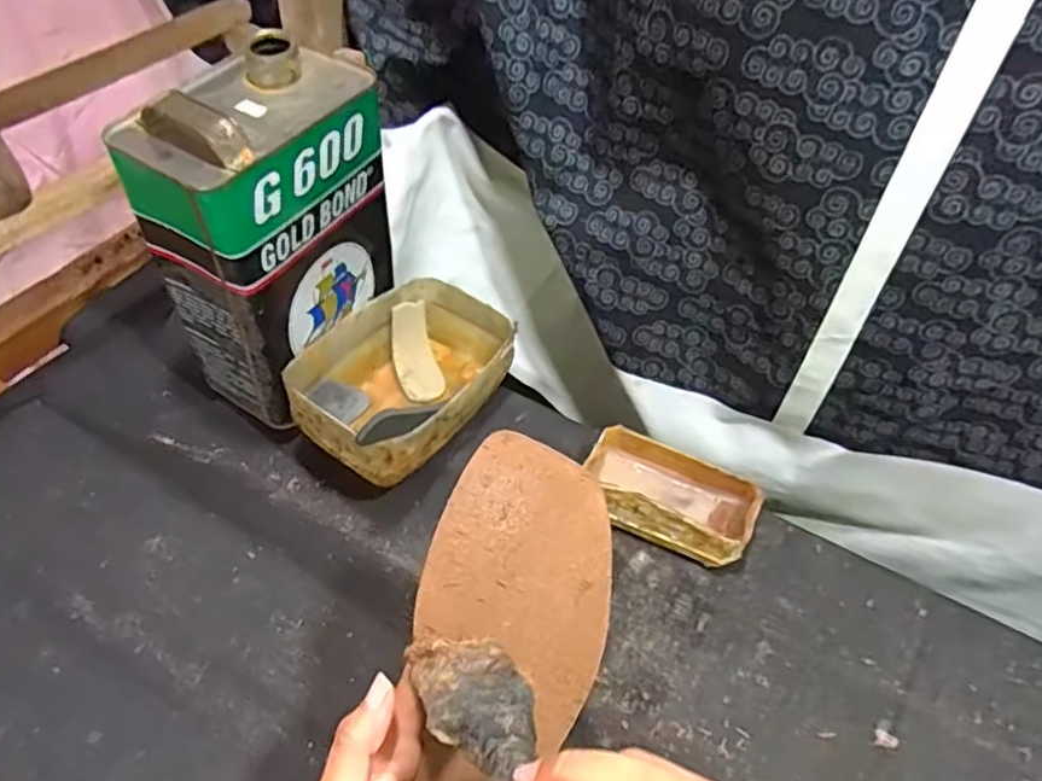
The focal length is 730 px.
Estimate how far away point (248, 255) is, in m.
0.509
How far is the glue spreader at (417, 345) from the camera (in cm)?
64.3
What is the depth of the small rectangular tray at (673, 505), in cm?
55.4
